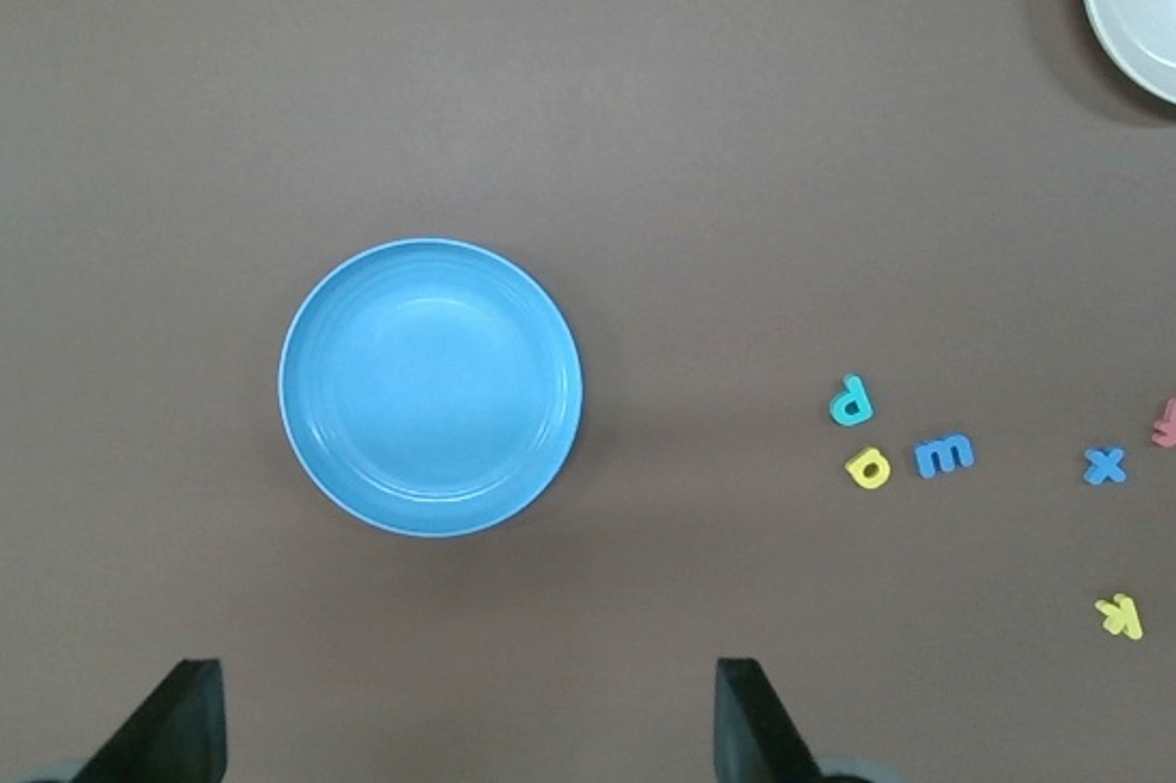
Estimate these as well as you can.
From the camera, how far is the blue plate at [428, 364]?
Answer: around 0.559m
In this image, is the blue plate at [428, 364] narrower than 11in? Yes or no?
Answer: yes
